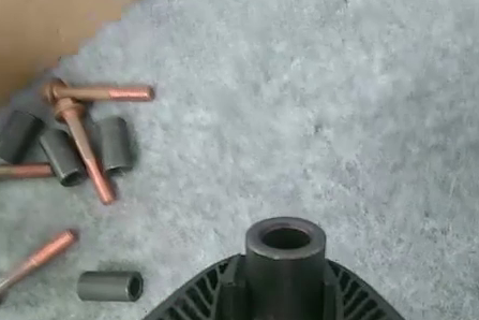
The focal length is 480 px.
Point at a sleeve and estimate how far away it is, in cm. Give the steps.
Pixel: (285, 316)
Edge pixels: (247, 296), (324, 296)
Apparent span = 324 - 247 = 77 px
True span ≈ 2.0 cm
Depth = focal length · true span / apparent span = 480 · 2.0 / 77 = 12.5 cm
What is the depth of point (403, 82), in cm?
28.8
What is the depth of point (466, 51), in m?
0.284
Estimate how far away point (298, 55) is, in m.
0.305
